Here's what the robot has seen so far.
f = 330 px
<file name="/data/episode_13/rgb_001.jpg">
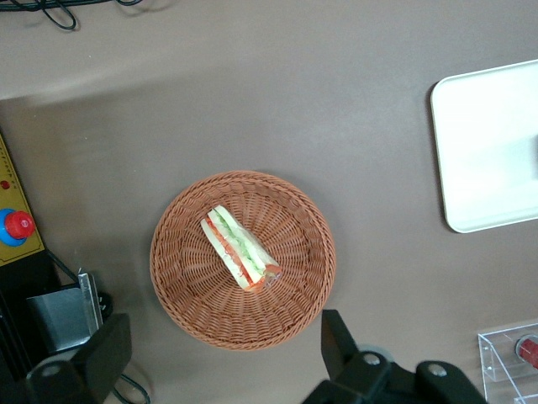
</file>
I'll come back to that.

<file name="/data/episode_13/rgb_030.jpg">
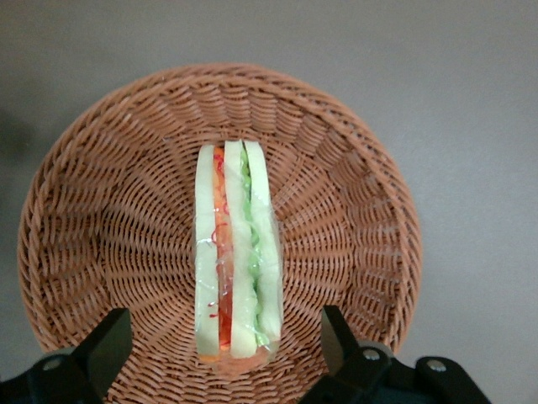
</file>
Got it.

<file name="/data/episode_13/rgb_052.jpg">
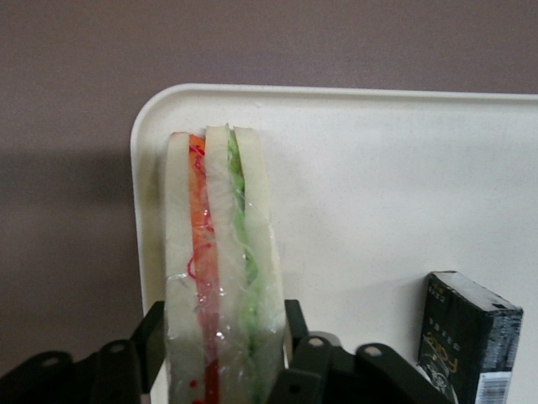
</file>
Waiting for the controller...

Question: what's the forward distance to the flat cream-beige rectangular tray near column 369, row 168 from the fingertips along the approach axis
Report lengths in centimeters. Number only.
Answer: 5.2

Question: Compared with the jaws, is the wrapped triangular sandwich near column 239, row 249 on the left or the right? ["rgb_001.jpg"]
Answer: left

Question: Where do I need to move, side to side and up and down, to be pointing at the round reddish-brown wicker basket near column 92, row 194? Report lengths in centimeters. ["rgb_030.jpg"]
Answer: left by 12.8 / up by 4.6

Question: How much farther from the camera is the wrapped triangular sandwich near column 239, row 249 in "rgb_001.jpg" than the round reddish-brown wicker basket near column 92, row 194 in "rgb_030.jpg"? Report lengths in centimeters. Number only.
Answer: 21.5

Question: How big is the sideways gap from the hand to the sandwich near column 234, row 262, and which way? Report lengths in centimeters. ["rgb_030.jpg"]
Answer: left by 0.9

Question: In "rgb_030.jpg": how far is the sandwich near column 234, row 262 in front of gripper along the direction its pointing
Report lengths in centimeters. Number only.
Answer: 3.0

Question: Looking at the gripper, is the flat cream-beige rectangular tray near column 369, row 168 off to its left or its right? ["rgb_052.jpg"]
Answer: right

